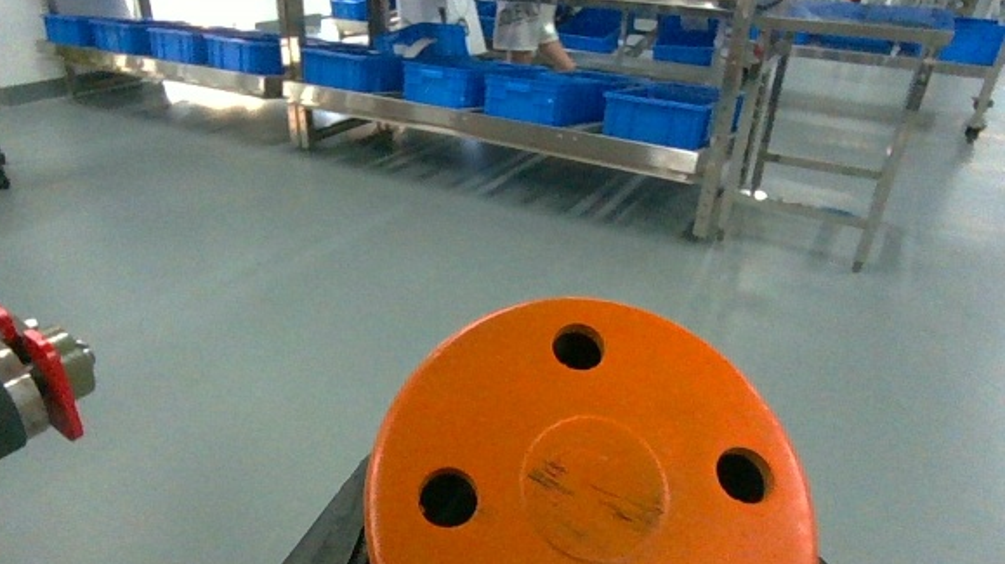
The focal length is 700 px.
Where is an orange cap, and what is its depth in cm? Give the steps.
Pixel: (591, 518)
Edges: (367, 507), (811, 507)
Apparent size = 811 − 367 = 444 px
Actual size ≈ 4.5 cm
Depth = focal length × actual size ÷ apparent size = 700 × 4.5 ÷ 444 = 7.1 cm
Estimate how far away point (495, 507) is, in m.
0.07
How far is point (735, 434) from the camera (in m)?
0.07
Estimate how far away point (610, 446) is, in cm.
6.9
